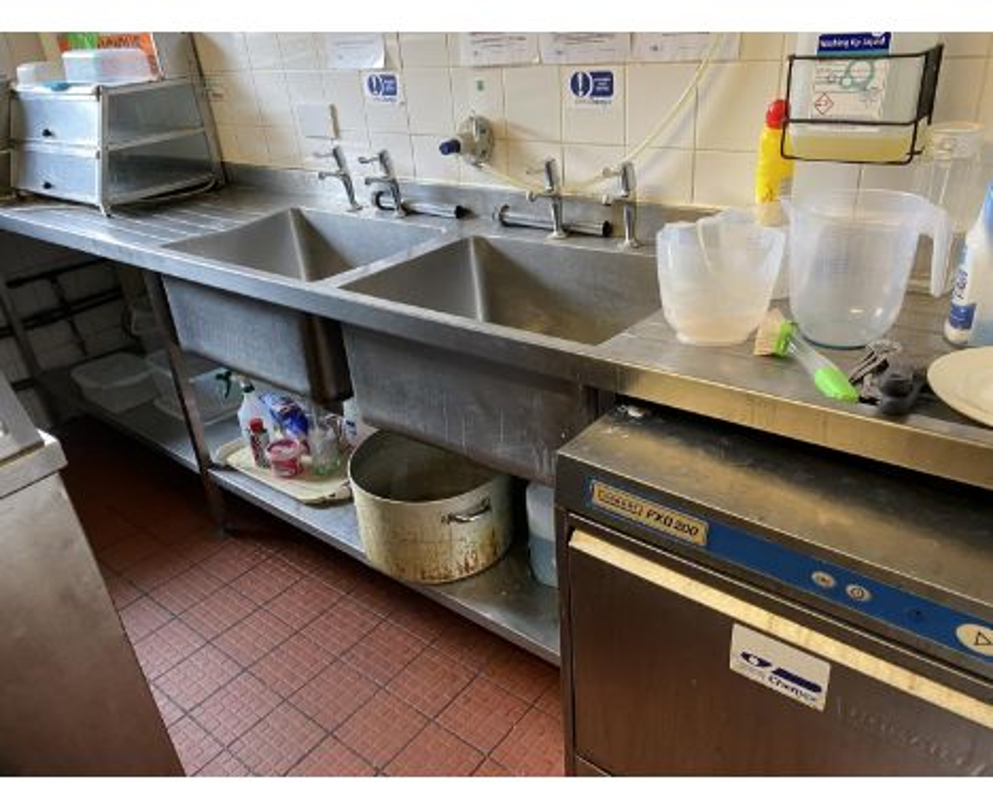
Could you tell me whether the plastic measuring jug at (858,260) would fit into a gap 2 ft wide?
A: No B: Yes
B: Yes

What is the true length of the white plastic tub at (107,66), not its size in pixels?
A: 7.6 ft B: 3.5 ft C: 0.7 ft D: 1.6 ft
C: 0.7 ft

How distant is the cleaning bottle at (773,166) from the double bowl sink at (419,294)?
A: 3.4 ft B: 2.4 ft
B: 2.4 ft

